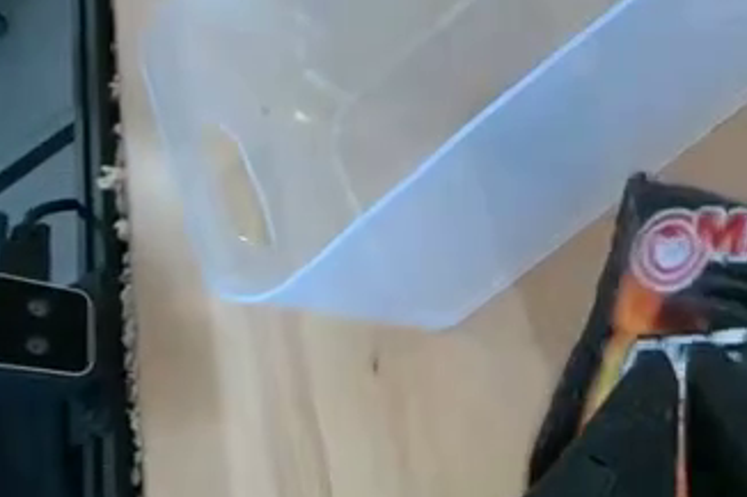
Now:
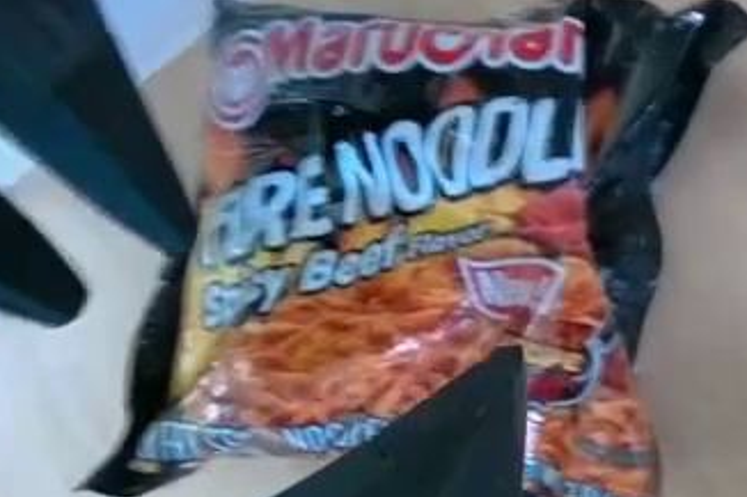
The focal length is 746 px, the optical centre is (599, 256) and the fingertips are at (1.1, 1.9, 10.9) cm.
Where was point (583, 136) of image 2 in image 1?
out of view
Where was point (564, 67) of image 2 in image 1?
out of view
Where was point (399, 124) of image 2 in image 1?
out of view
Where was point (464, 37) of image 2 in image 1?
out of view
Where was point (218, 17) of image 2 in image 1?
[640, 188]
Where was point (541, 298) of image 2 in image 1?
out of view
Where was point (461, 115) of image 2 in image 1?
out of view
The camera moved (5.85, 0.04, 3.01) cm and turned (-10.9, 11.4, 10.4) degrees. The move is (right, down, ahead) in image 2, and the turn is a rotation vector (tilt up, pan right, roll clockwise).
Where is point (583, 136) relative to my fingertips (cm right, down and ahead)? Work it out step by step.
In image 1: out of view, so can't triangulate
Depth ≈ 14.4 cm
Right of the camera = (x - centre x) × depth / focal length = (583 - 599) × 14.4 / 746 = -0.3 cm
Down from the camera = (y - centre y) × depth / focal length = (136 - 256) × 14.4 / 746 = -2.3 cm
Offset = (right, down, depth) - fingertips = (-0.3, -2.3, 14.4) - (1.1, 1.9, 10.9) = (-1.4, -4.2, 3.5) cm
Is that point where the fingertips would close? no
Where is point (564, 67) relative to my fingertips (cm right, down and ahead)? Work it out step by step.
In image 1: out of view, so can't triangulate
Depth ≈ 14.9 cm
Right of the camera = (x - centre x) × depth / focal length = (564 - 599) × 14.9 / 746 = -0.7 cm
Down from the camera = (y - centre y) × depth / focal length = (67 - 256) × 14.9 / 746 = -3.8 cm
Offset = (right, down, depth) - fingertips = (-0.7, -3.8, 14.9) - (1.1, 1.9, 10.9) = (-1.8, -5.7, 4.0) cm
Is that point where the fingertips would close? no
